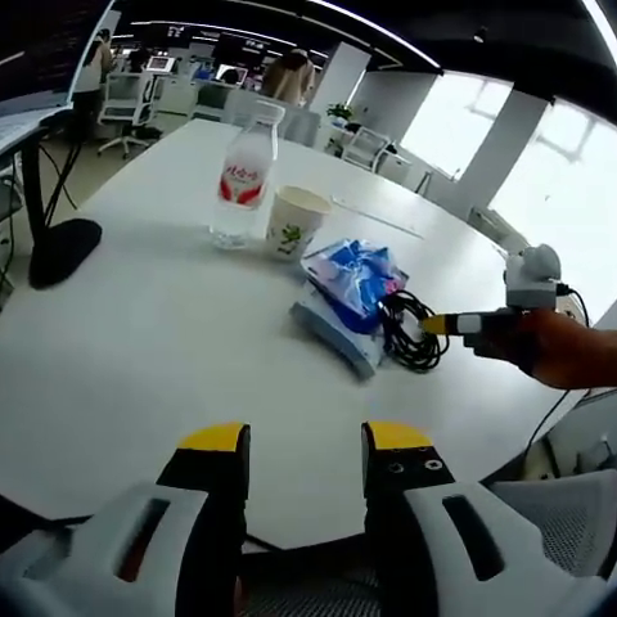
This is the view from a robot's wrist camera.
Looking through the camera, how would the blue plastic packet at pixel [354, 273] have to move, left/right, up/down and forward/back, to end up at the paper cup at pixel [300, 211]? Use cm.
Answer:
left 5.7, then up 6.8, then forward 0.1
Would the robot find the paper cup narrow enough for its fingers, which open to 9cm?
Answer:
yep
